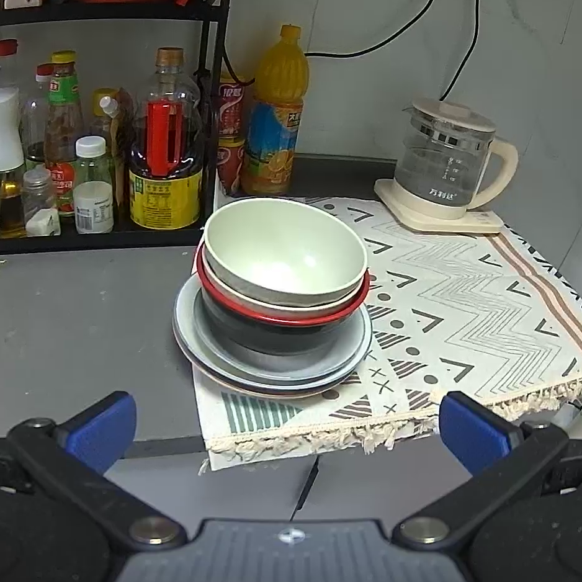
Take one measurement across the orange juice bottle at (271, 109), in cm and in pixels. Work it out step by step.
Actual span ~ 7.3 cm
Edges: (252, 106), (300, 115)
Span in pixels = sqrt((300 - 252)**2 + (115 - 106)**2) = 49 px
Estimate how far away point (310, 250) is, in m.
0.474
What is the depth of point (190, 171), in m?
0.556
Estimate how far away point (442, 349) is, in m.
0.524
